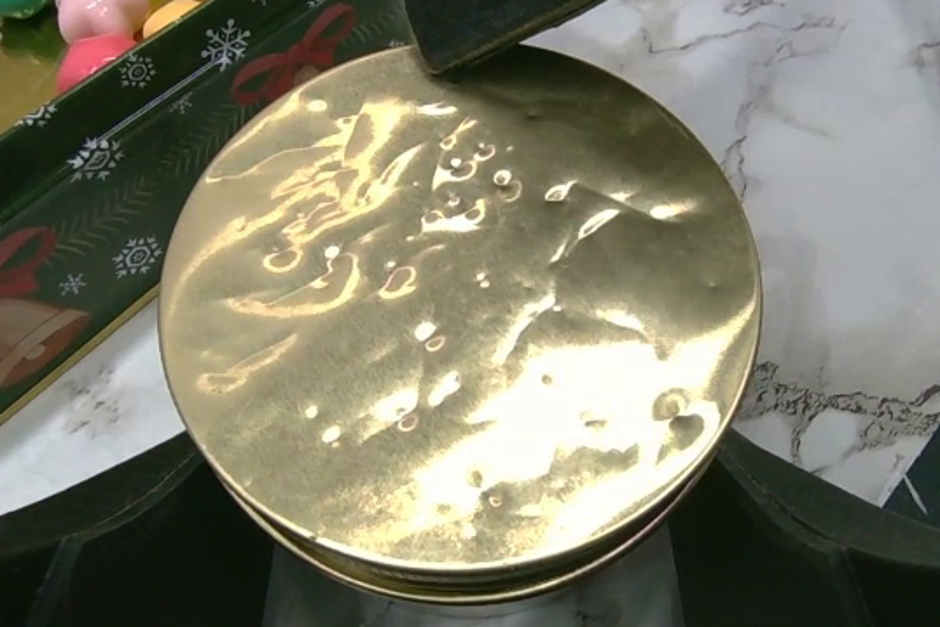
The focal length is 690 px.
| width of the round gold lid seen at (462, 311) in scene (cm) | 8 |
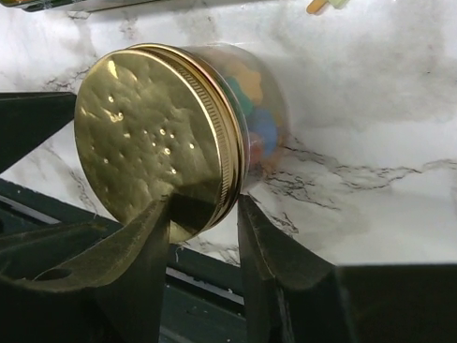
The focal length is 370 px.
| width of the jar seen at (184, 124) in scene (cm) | 10 |
